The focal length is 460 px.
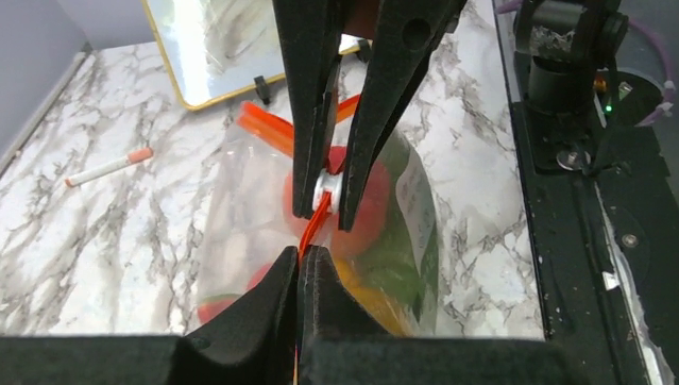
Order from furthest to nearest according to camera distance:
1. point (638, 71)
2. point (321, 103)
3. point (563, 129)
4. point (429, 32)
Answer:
point (638, 71) → point (563, 129) → point (321, 103) → point (429, 32)

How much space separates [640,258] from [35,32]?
931 millimetres

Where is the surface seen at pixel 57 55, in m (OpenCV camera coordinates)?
(-0.515, -0.250, 0.822)

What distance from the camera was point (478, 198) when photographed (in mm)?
462

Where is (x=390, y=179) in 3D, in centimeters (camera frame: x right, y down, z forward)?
(2.5, -0.6, 22.8)

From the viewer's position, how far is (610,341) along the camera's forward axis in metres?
0.355

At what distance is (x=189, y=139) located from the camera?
2.024 feet

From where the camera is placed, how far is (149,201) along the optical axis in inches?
21.93

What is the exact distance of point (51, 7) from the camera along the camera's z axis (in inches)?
32.00

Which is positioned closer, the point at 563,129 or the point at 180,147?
the point at 563,129

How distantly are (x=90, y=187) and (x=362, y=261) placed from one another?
20.63 inches

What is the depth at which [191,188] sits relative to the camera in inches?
21.89

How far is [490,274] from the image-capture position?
408 millimetres

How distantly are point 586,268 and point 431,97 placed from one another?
0.270m

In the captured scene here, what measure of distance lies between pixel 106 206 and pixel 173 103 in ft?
0.632

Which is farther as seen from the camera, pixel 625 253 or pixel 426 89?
pixel 426 89

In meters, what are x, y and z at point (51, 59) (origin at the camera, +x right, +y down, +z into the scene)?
(-0.518, -0.240, 0.808)

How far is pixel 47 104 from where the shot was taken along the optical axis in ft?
2.507

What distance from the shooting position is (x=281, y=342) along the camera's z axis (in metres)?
0.074

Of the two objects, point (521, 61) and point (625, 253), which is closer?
point (625, 253)

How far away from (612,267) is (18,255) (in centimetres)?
64.2

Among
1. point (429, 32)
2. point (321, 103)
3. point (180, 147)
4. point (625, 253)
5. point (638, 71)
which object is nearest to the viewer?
point (429, 32)

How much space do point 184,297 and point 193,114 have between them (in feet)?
0.965
